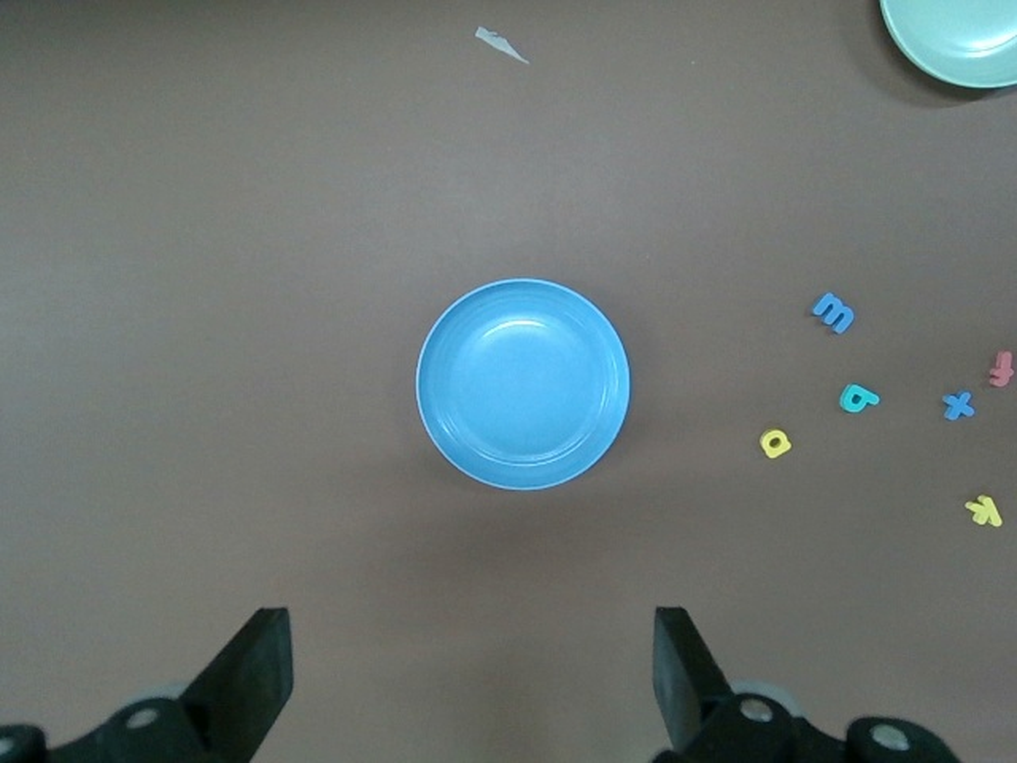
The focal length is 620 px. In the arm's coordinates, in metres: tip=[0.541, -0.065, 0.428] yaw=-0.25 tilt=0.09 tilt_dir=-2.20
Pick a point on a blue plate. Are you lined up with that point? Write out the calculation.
Blue plate: at (525, 366)
Spot straight below the gripper: (517, 376)
Error right in the picture ≈ 0.007 m
Error up in the picture ≈ 0.009 m
Picture right, in the arm's axes = (cos(yaw), sin(yaw)) = (cos(-0.25), sin(-0.25)) = (0.969, -0.247)
Picture up, in the arm's axes = (-sin(yaw), cos(yaw)) = (0.247, 0.969)
Move = error right * picture right + error up * picture up = 0.007 * (0.969, -0.247) + 0.009 * (0.247, 0.969) = (0.009, 0.007) m
Target = tip + move = (0.541, -0.065) + (0.009, 0.007) = (0.550, -0.058) m
Distance to move = sqrt(0.009^2 + 0.007^2) = 0.011 m
Lined up (within 0.02 m)? 0.011 < 0.02, so yes
